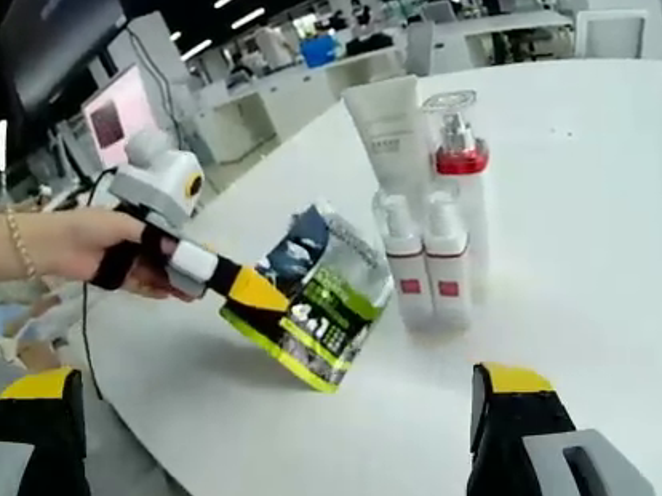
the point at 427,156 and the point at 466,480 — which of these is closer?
the point at 466,480

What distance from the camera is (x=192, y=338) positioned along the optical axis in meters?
0.367

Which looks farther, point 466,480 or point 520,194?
point 520,194

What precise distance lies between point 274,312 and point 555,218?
0.305m

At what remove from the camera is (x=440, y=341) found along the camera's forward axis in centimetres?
26.0

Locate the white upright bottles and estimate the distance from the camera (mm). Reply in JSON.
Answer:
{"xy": [434, 256], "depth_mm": 223}

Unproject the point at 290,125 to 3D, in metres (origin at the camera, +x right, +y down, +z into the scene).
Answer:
(-0.357, -1.128, 2.968)

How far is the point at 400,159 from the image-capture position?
241mm

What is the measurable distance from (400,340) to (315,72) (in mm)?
2689

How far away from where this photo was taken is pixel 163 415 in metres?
0.276

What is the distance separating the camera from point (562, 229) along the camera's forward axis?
294mm

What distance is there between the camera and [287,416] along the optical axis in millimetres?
248

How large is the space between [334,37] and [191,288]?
2.867 metres

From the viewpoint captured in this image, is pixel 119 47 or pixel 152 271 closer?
pixel 152 271

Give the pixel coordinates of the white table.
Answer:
(634, 237)

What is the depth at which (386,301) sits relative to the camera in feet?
1.027

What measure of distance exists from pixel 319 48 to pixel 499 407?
2.970 m

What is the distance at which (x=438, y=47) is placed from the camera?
1900 mm

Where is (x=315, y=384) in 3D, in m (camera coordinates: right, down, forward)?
(-0.009, 0.109, 0.255)

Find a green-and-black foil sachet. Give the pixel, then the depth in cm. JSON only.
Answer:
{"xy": [322, 293], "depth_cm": 28.4}
